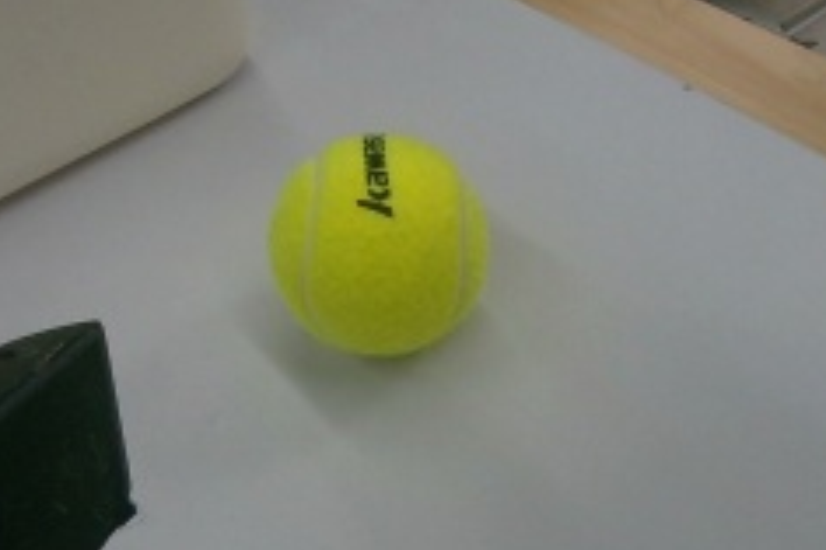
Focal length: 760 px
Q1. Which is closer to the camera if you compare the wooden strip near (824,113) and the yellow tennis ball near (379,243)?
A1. The yellow tennis ball.

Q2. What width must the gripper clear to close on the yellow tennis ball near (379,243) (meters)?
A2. 0.062 metres.

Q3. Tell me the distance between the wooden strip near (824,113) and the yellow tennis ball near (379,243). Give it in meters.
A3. 0.269 metres.

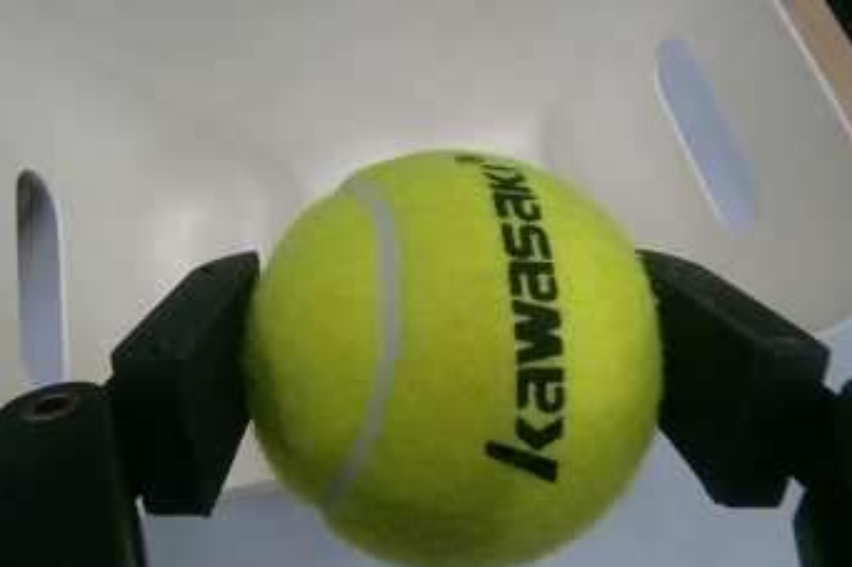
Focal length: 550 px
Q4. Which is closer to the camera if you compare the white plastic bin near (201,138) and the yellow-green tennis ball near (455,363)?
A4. The yellow-green tennis ball.

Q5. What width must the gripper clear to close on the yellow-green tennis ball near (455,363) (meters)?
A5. 0.064 metres.

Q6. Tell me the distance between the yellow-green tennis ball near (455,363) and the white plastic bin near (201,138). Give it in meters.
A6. 0.248 metres.

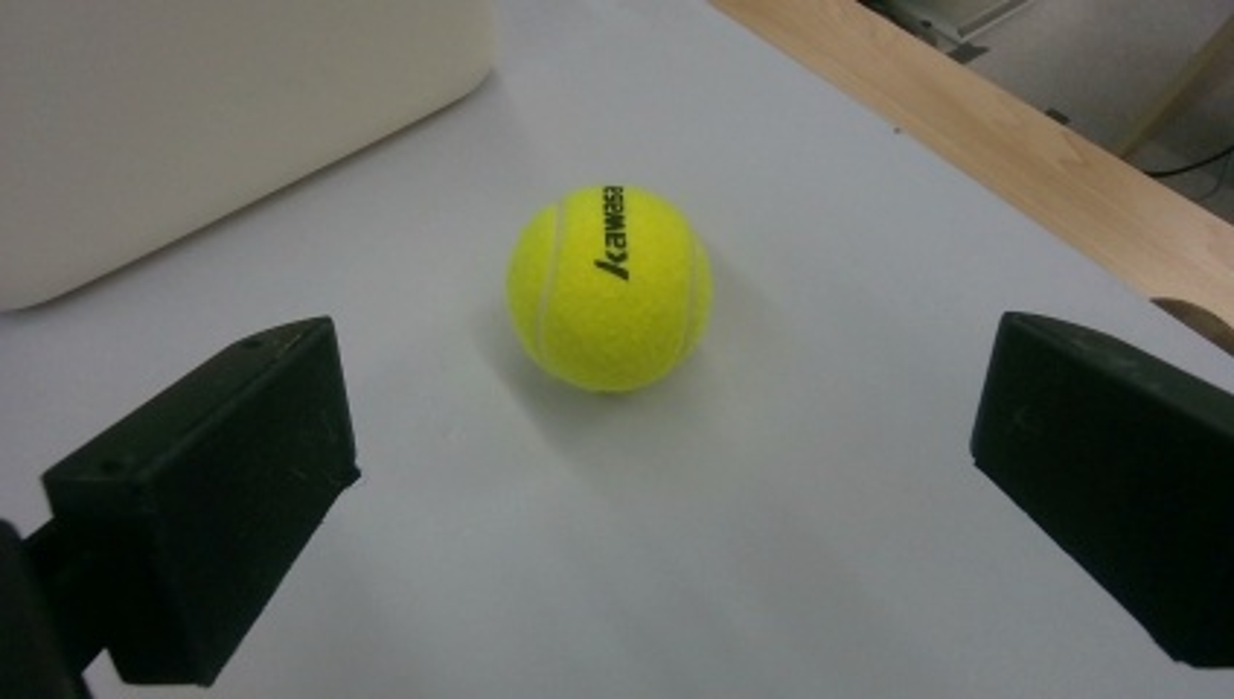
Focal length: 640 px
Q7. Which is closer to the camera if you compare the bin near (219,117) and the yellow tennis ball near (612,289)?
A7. The yellow tennis ball.

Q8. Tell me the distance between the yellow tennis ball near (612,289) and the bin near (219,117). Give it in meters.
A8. 0.161 metres.

